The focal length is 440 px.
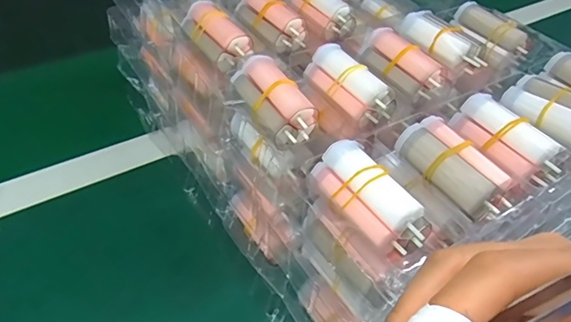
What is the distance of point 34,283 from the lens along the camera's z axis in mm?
327

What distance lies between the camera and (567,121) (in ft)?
0.92

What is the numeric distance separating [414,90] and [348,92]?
5.3 centimetres

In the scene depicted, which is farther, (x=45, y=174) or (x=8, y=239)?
(x=45, y=174)

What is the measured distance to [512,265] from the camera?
138mm

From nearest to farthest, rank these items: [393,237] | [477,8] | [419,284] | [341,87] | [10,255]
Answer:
[419,284] < [393,237] < [341,87] < [10,255] < [477,8]

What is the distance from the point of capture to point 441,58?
0.35 meters

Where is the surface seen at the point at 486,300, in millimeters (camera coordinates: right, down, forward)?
(61, 42, 135)

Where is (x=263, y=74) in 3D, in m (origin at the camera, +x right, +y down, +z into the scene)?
(-0.015, -0.057, 0.297)

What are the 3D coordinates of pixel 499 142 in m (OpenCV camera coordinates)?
(0.130, -0.011, 0.271)

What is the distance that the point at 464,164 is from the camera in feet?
0.81

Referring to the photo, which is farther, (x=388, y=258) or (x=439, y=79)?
(x=439, y=79)

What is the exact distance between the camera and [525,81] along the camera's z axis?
0.31 m

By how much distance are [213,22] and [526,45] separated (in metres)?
0.25

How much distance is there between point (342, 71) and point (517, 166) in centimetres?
12.5

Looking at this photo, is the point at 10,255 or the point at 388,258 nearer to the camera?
the point at 388,258

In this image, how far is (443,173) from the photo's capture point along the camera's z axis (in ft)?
0.82

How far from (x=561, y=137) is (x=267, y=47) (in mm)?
219

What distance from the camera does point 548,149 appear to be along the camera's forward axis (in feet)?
0.86

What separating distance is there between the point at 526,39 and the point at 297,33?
18.6 centimetres

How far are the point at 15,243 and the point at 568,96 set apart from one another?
0.41 metres

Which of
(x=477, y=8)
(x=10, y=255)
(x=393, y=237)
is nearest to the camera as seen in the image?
(x=393, y=237)

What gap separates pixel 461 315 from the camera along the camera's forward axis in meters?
0.13
